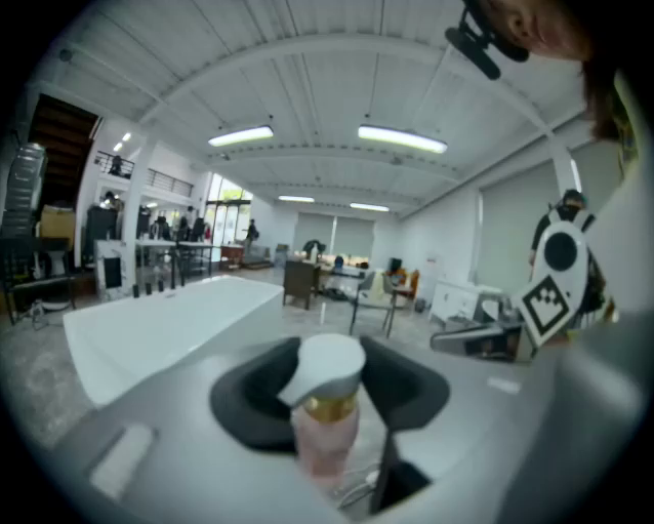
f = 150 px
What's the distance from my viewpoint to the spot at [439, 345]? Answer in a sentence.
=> The camera is separated from the spot at [439, 345] by 0.17 meters.
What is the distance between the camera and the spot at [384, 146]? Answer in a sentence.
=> The spot at [384, 146] is at a depth of 2.15 meters.
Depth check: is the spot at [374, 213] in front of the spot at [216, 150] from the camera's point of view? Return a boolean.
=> False
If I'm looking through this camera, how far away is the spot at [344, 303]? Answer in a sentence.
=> From where the picture was taken, the spot at [344, 303] is about 2.90 meters away.
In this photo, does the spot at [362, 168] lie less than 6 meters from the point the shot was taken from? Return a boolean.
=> True
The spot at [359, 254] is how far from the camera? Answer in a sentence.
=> Along the camera's viewing axis, the spot at [359, 254] is 5.61 meters out.
